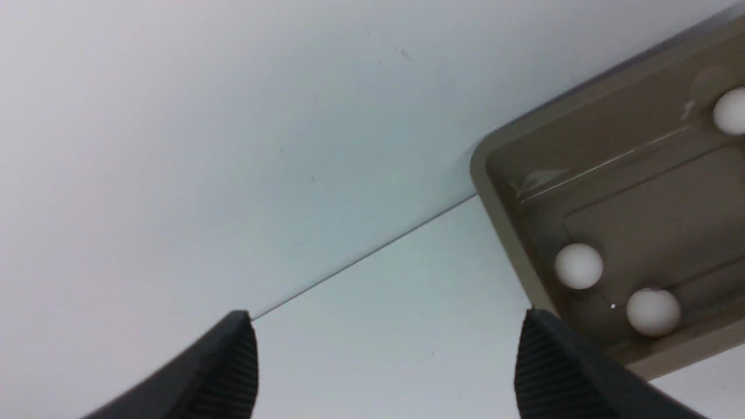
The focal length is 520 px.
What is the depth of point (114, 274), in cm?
42.2
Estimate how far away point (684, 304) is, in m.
0.459
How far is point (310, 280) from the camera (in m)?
0.572
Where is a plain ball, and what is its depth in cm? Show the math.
Position in the image: (578, 263)
Edges: (571, 288), (586, 244)
Size in pixels = √((586 - 571)² + (288 - 244)²) = 46 px
Physical size ≈ 4.1 cm
Depth = focal length × physical size / size in pixels = 520 × 4.1 / 46 = 46.3 cm
